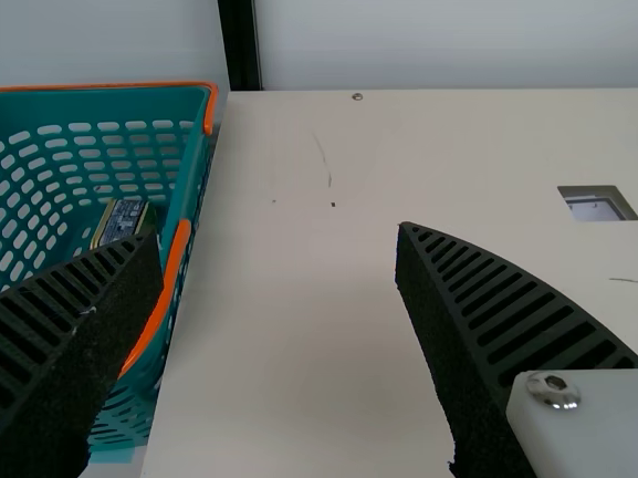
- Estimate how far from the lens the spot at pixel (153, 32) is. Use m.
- 0.582 m.
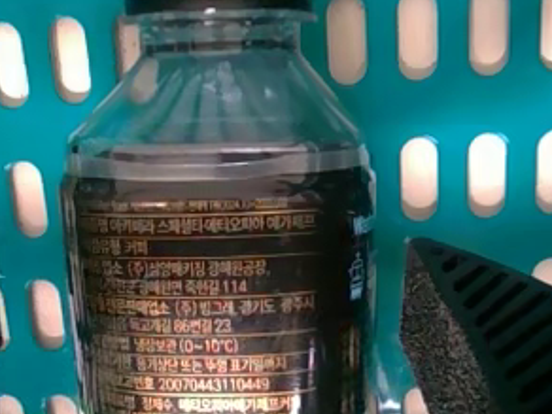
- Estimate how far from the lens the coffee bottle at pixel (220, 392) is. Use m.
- 0.142 m.
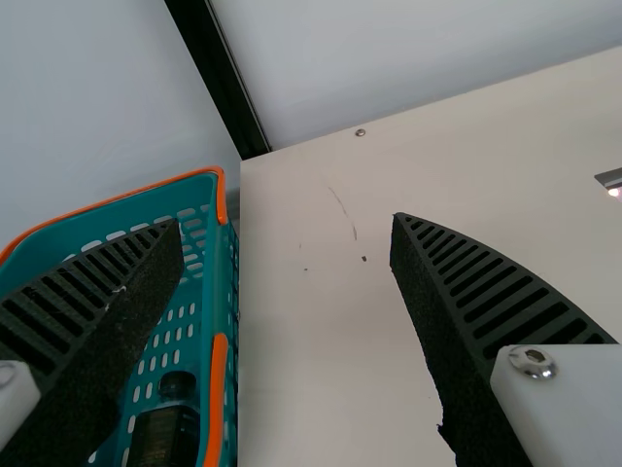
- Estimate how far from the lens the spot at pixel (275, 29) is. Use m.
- 0.487 m.
